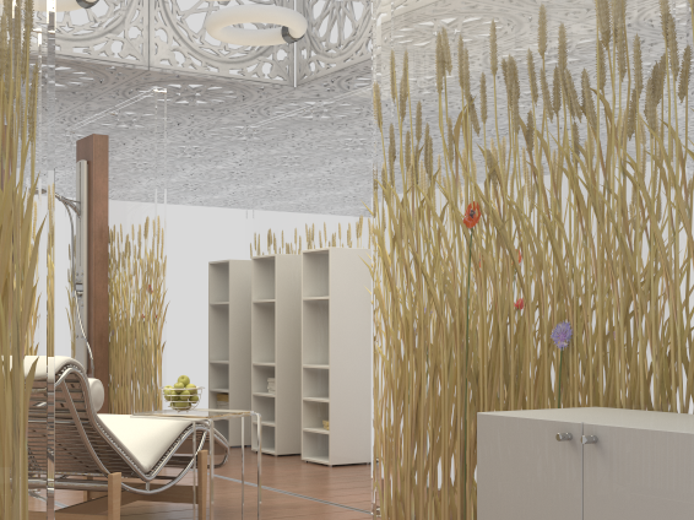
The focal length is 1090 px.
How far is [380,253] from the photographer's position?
3.22 metres

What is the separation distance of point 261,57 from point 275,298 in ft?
6.25

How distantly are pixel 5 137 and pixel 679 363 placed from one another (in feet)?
4.83

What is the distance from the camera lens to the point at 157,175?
766 cm

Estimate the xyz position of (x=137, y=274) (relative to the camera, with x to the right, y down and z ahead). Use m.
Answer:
(-1.50, 0.10, 7.72)

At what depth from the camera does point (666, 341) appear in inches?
93.2

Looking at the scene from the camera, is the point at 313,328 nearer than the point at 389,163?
No

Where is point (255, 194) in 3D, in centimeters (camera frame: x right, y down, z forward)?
(-75, -53, 887)

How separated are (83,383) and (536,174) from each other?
6.84 feet

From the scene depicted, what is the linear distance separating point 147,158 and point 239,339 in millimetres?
1668

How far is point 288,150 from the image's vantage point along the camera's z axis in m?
8.47

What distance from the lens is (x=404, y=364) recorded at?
3.11 m

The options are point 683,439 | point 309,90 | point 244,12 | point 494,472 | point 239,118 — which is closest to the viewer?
point 683,439

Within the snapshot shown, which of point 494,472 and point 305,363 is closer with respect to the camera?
point 494,472

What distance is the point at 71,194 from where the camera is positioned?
888cm

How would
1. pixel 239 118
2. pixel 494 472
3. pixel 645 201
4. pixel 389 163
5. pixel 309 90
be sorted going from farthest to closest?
pixel 239 118
pixel 309 90
pixel 389 163
pixel 645 201
pixel 494 472

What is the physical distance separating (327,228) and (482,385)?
17.1ft

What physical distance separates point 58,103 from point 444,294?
665 centimetres

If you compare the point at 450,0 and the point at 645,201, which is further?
the point at 450,0

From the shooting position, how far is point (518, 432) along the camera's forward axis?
2.20 metres

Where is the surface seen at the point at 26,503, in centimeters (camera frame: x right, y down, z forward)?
(-66, 50, 219)

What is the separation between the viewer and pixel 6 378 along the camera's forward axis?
213 centimetres

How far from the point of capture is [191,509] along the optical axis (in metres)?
5.43
